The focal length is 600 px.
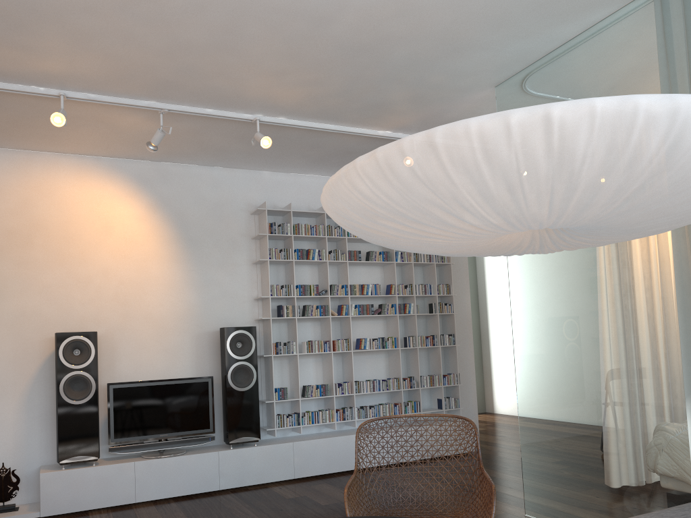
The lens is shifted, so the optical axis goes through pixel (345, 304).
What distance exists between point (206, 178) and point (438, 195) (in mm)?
4098

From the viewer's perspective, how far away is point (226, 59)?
340 cm

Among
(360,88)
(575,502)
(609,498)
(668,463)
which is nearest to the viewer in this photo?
(668,463)

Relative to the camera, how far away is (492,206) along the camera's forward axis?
161cm

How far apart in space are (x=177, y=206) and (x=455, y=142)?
416 centimetres

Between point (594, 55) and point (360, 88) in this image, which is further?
point (360, 88)

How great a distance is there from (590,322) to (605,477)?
0.83 metres

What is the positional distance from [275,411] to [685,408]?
3.47m

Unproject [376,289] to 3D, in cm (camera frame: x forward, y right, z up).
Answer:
(574, 30, 14)

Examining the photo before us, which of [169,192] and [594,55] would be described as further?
[169,192]

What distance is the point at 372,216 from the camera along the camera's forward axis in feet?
6.00

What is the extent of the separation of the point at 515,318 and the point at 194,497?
9.25 ft

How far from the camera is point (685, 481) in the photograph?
9.17ft

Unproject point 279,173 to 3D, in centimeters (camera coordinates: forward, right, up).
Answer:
(563, -63, 123)

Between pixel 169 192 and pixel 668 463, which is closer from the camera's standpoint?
pixel 668 463

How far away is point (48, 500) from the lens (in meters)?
4.26

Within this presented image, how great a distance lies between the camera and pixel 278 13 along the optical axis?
297cm

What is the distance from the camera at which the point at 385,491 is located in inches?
130

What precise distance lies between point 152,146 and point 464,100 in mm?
2170

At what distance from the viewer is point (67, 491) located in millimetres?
4315

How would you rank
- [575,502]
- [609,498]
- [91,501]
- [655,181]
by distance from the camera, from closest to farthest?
[655,181], [609,498], [575,502], [91,501]

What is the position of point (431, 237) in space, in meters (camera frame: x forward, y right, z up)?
(1.90, 0.27, 0.21)

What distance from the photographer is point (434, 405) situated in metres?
6.07
